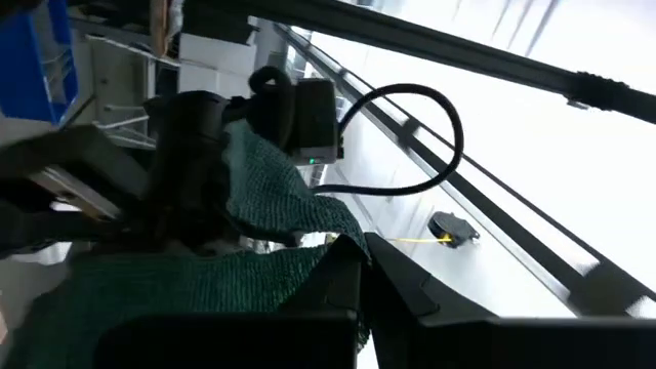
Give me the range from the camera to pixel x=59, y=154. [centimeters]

12.2

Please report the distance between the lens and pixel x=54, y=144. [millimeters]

124

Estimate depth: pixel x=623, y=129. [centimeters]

111.1

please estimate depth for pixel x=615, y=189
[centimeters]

110.8

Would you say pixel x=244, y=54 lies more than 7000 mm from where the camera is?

No.

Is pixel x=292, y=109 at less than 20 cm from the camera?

No.

